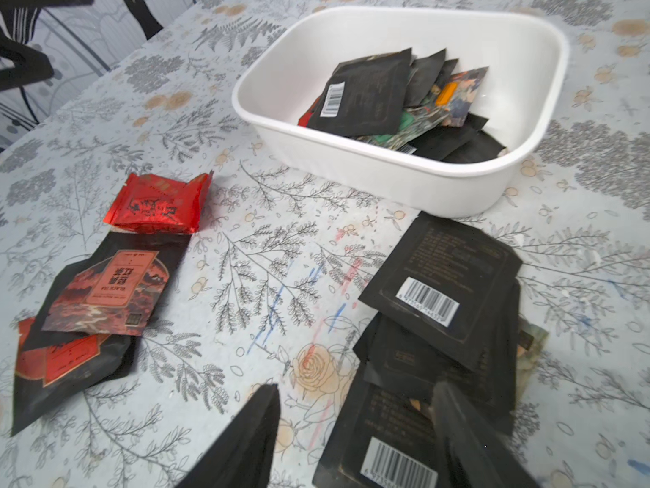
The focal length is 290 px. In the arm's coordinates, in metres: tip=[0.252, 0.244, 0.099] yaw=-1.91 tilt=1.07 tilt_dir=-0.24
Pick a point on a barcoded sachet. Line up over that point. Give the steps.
Barcoded sachet: pixel (385, 449)
Going straight down, the gripper lands at: (383, 418)
Error right in the picture: about 0.001 m
Error up in the picture: about -0.014 m
Picture right, in the arm's axes = (cos(yaw), sin(yaw)) = (cos(-1.91), sin(-1.91)) = (-0.333, -0.943)
Picture up, in the arm's axes = (-sin(yaw), cos(yaw)) = (0.943, -0.333)
Move = error right * picture right + error up * picture up = 0.001 * (-0.333, -0.943) + (-0.014) * (0.943, -0.333) = (-0.014, 0.004) m
Target = tip + move = (0.252, 0.244) + (-0.014, 0.004) = (0.238, 0.248) m
Distance to move = sqrt((-0.014)^2 + 0.004^2) = 0.015 m
Already lined up (within 0.02 m)? 0.015 < 0.02, so yes
